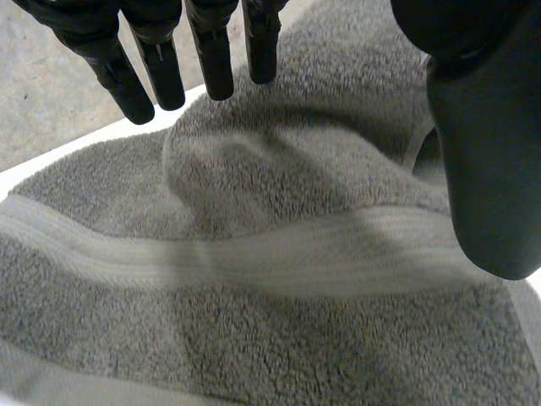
what is distance of the spot at pixel (156,139) to the camera
Answer: About 29.0 centimeters
What is the Euclidean distance between the spot at pixel (52,358) and the spot at pixel (391,183)?
Answer: About 18.8 centimeters
Along the viewing direction, how far away is the spot at pixel (124,145)?
Answer: About 28.0 centimeters
Please report the distance between the lens and the spot at pixel (391,183).
Answer: About 14.8 centimeters
how far the spot at pixel (106,278) from the spot at pixel (124,145)
Answer: About 12.7 centimeters
What's the as-the-crow-flies distance from the spot at pixel (156,139) to the spot at pixel (101,200)?
Answer: About 7.7 centimeters
